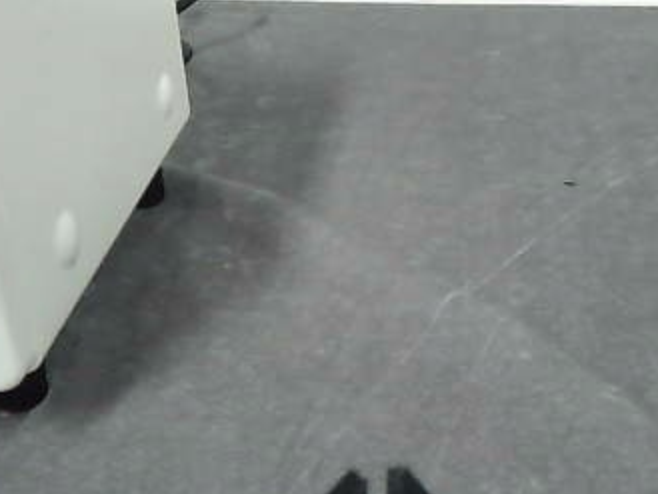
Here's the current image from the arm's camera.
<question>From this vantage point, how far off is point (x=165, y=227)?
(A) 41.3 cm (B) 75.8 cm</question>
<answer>A</answer>
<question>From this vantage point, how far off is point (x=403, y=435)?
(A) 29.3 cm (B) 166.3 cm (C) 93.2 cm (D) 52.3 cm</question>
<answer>A</answer>
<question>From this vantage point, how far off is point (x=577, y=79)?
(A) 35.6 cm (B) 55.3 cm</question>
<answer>B</answer>
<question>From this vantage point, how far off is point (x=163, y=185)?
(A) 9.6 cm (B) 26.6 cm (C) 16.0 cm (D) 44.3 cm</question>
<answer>D</answer>
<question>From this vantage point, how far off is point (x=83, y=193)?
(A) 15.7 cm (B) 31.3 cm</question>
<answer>B</answer>
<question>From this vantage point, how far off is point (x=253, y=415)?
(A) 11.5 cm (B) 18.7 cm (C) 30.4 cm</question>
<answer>C</answer>
